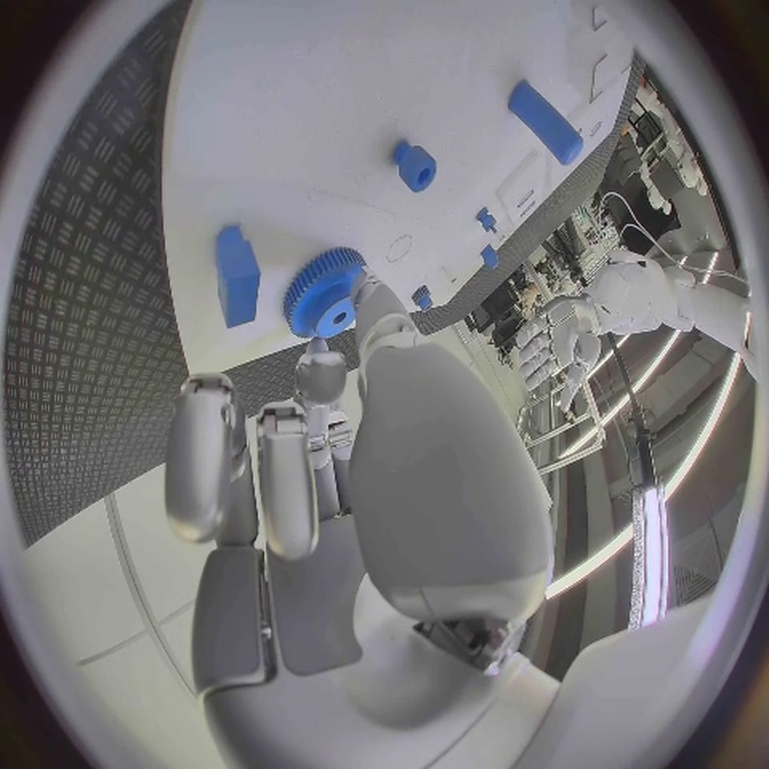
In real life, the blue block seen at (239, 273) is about 3.1 centimetres long.
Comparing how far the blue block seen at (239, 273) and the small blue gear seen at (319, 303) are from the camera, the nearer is the blue block.
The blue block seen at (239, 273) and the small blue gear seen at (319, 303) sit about 6.0 centimetres from each other.
